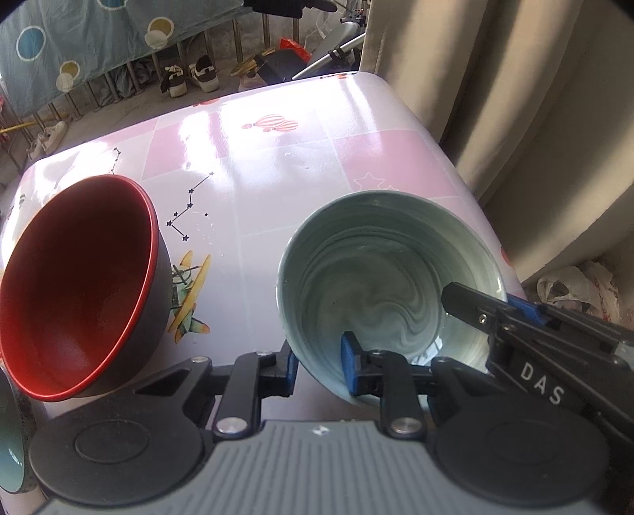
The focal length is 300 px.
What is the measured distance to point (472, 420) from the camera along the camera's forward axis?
0.06 m

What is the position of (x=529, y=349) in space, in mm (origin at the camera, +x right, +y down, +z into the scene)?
(82, 31, 90)

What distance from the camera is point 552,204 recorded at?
21.93 inches

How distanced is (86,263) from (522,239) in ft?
3.05

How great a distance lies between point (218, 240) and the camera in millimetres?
230

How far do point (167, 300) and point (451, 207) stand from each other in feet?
0.79

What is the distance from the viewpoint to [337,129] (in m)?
0.29

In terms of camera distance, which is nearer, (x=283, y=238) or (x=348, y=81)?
(x=283, y=238)

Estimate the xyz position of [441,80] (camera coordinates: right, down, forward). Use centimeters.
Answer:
(21.5, -33.0, 40.4)

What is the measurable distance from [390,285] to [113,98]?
6.056 ft

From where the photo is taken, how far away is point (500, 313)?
4.54 inches

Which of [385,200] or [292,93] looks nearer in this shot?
[385,200]

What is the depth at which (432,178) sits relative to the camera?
26.2 cm

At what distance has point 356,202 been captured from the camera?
15.0 centimetres

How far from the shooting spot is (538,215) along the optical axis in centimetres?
61.7

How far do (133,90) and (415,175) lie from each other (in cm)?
171.0

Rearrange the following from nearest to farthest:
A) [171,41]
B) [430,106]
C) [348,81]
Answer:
1. [348,81]
2. [430,106]
3. [171,41]

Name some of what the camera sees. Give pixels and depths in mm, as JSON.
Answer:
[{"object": "pale green bowl", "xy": [390, 285], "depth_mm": 179}, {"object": "red bowl", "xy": [75, 285], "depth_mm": 178}, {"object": "table", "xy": [317, 151], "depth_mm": 275}]
